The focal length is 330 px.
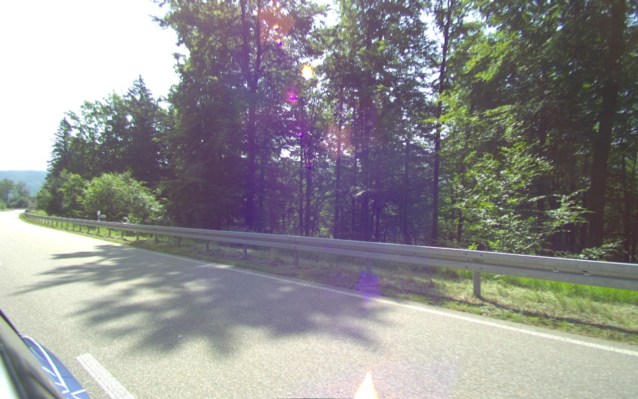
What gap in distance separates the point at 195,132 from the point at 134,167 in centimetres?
3566

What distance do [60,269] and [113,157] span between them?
68.9 meters

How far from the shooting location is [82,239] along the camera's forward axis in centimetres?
1646

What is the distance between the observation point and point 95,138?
65.4 meters

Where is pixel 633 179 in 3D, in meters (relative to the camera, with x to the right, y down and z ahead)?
(18.21, -1.08, 18.91)

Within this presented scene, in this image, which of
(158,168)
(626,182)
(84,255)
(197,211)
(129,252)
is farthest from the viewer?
(158,168)

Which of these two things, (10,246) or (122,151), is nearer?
(10,246)

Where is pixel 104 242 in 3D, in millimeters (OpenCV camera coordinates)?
(-9467, 1952, 14956)

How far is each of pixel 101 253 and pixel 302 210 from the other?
128ft

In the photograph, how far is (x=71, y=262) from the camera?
30.2 ft

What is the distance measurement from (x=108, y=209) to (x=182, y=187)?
16.5m

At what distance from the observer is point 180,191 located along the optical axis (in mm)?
29227

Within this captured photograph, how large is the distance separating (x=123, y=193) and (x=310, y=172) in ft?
68.9

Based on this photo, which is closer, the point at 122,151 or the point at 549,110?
the point at 549,110

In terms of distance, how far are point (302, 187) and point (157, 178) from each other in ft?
93.5

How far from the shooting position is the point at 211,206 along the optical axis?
86.0ft

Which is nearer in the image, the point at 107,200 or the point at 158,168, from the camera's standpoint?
the point at 107,200

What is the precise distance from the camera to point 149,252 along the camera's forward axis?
1131cm

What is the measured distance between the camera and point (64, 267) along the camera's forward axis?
8380 mm

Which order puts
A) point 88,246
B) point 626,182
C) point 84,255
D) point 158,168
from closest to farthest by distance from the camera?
point 84,255, point 88,246, point 626,182, point 158,168

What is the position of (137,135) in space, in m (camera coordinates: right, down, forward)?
(-31.63, -10.91, 59.34)

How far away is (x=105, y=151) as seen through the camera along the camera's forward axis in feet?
225

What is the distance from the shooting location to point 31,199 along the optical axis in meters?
70.8
